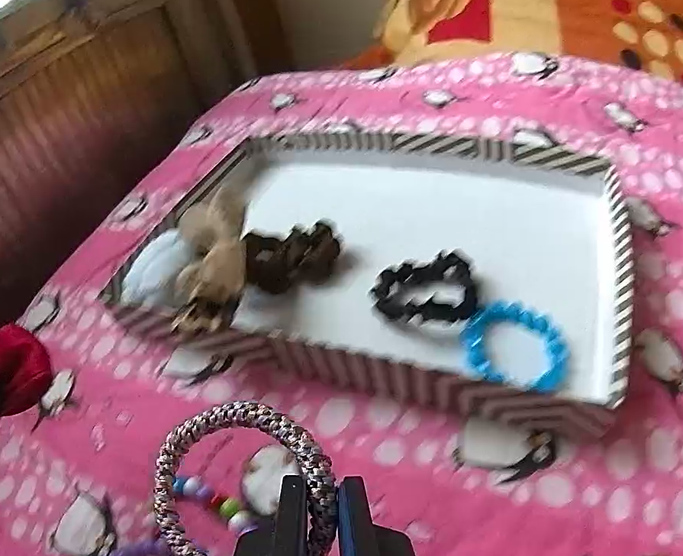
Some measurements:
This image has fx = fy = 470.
Depth ordering question: pixel (564, 111) in front of pixel (345, 328) relative to the camera? Yes or no?

No

Please tell me the depth of the striped tray @ (384, 376) as seen from the camera.

8.9 inches

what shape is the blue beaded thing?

it's a round ring.

How far is pixel (412, 473) from where the picture was taken?

8.1 inches

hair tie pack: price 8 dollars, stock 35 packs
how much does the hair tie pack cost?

it costs 8 dollars.

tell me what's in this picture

a gripper holds a braided loop near a white tray with striped edges that has scrunchies and a blue beaded bracelet in it, all on a pink penguin-print cloth.

